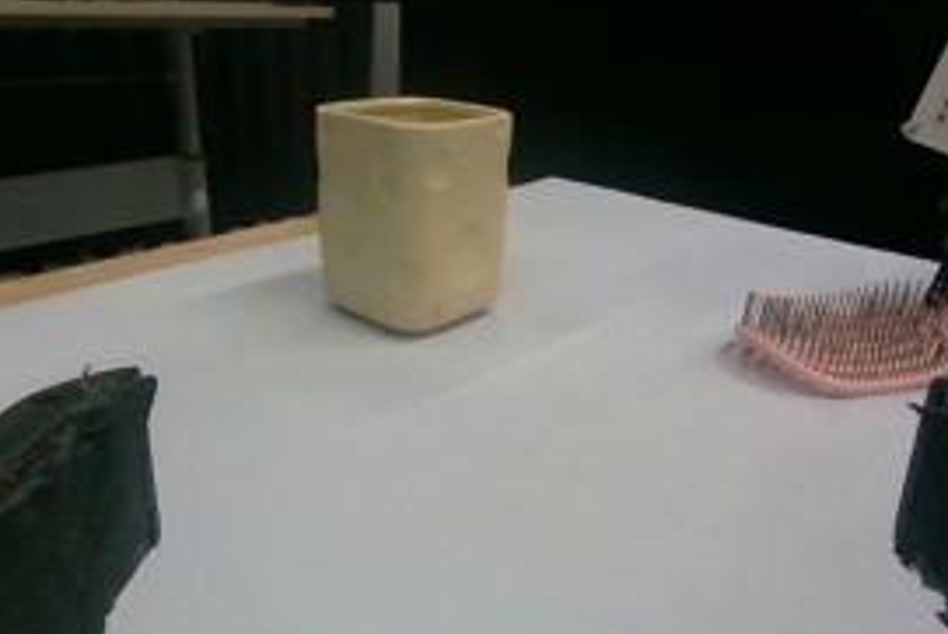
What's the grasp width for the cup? Side to side, the width of the cup is about 9.8 centimetres.
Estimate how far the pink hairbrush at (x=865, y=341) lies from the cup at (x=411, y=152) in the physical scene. In the real scene, the cup at (x=411, y=152) and the pink hairbrush at (x=865, y=341) are separated by 25.2 centimetres, point to point.
